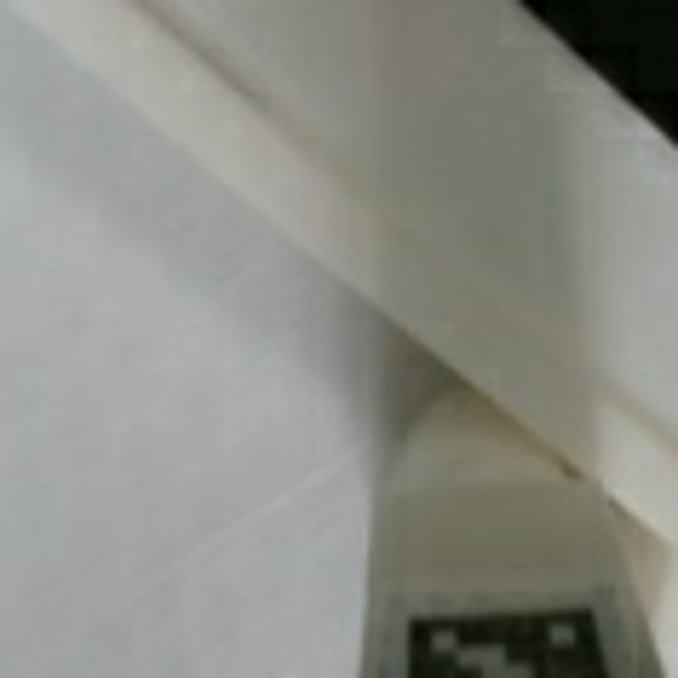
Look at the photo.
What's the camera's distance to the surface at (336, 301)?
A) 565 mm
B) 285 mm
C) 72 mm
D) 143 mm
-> D) 143 mm
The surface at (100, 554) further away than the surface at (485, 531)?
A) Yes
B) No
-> A) Yes
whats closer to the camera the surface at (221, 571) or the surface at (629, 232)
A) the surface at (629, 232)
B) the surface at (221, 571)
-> A) the surface at (629, 232)
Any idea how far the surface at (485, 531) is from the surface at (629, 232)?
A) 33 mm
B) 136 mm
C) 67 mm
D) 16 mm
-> A) 33 mm
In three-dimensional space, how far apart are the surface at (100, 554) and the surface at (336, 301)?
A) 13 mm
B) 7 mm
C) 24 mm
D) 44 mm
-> D) 44 mm
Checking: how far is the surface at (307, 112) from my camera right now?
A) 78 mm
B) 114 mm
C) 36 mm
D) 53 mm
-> B) 114 mm
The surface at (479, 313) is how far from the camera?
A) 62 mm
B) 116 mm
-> B) 116 mm
